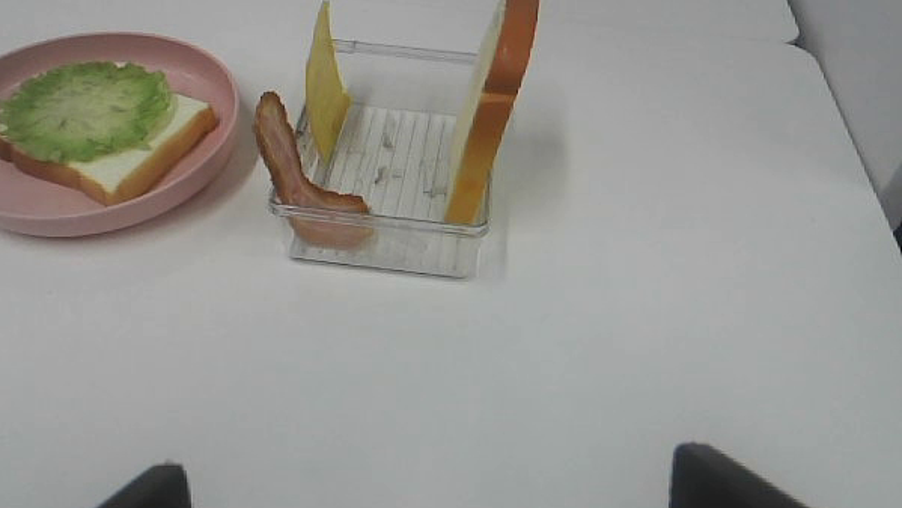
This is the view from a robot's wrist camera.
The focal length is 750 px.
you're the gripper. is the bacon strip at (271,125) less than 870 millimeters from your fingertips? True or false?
True.
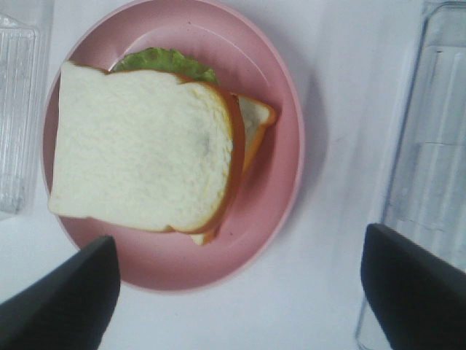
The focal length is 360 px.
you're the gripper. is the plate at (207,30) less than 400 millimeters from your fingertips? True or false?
True.
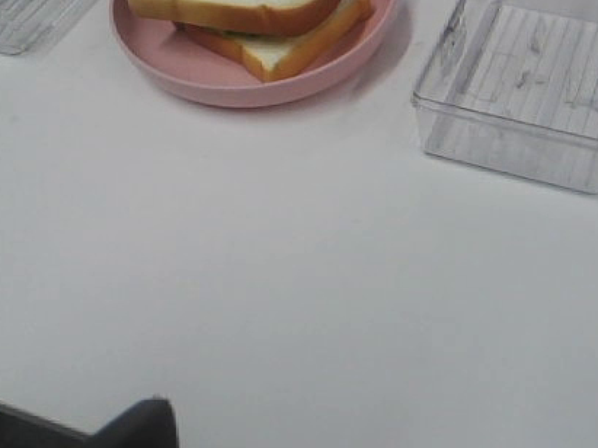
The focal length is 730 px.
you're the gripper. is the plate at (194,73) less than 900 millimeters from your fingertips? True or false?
True.
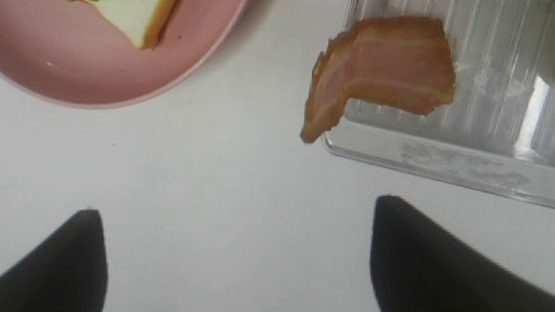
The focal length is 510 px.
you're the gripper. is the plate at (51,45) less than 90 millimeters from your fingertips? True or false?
False.
